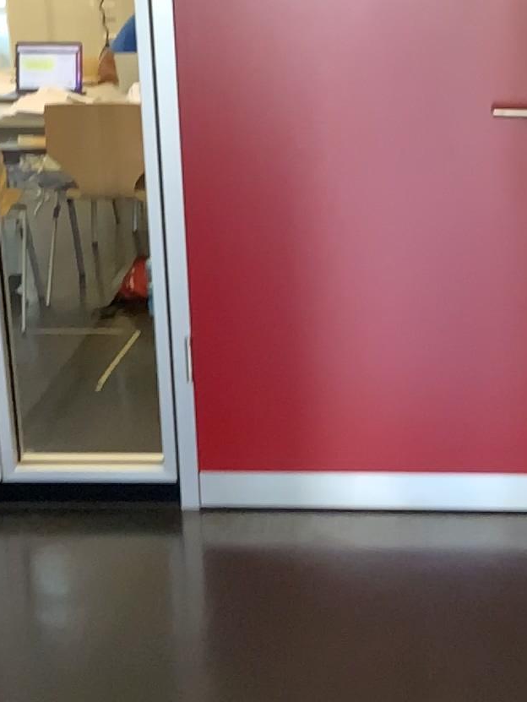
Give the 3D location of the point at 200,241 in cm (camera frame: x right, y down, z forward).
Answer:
(-15, -27, 332)

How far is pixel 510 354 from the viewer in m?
3.33

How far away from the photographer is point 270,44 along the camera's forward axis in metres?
3.15

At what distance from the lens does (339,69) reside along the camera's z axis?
3.15 metres

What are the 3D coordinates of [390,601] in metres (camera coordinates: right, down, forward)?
(0.29, 0.57, 3.10)

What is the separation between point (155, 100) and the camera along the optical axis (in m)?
3.24

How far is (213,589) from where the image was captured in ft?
10.5

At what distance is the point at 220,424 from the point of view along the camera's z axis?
3489 mm

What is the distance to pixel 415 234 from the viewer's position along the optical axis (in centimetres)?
325

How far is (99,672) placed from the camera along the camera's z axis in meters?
2.87

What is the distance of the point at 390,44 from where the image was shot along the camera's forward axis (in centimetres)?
311
